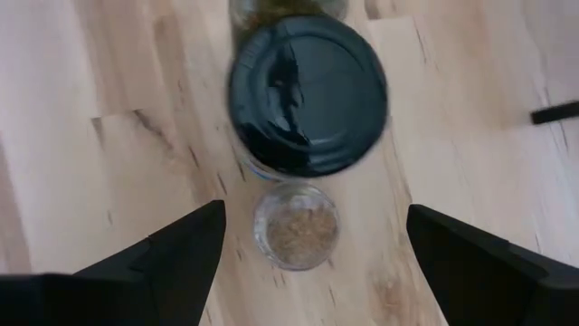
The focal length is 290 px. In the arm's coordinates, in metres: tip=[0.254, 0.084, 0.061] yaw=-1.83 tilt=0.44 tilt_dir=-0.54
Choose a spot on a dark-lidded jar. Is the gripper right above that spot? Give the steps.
Dark-lidded jar: at (308, 95)
Going straight down, the gripper lands at: (312, 211)
Error right in the image ≈ -0.011 m
Error up in the image ≈ 0.033 m
Image right, in the arm's axes = (cos(yaw), sin(yaw)) = (cos(-1.83), sin(-1.83)) = (-0.256, -0.967)
Image up, in the arm's axes = (-sin(yaw), cos(yaw)) = (0.967, -0.256)
Move = error right · image right + error up · image up = -0.011 · (-0.256, -0.967) + 0.033 · (0.967, -0.256) = (0.035, 0.002) m
Target = tip + move = (0.254, 0.084) + (0.035, 0.002) = (0.289, 0.086) m
Length of the move = √(0.035² + 0.002²) = 0.035 m
Lined up (within 0.02 m)? 0.035 ≥ 0.02, so no
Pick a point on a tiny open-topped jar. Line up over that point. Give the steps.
Tiny open-topped jar: at (296, 225)
Going straight down, the gripper lands at: (312, 211)
Error right in the image ≈ -0.007 m
Error up in the image ≈ -0.006 m
Image right, in the arm's axes = (cos(yaw), sin(yaw)) = (cos(-1.83), sin(-1.83)) = (-0.256, -0.967)
Image up, in the arm's axes = (-sin(yaw), cos(yaw)) = (0.967, -0.256)
Move = error right · image right + error up · image up = -0.007 · (-0.256, -0.967) + (-0.006) · (0.967, -0.256) = (-0.004, 0.008) m
Target = tip + move = (0.254, 0.084) + (-0.004, 0.008) = (0.250, 0.092) m
Length of the move = √((-0.004)² + 0.008²) = 0.009 m
Lined up before the move (within 0.02 m)? 0.009 < 0.02, so yes
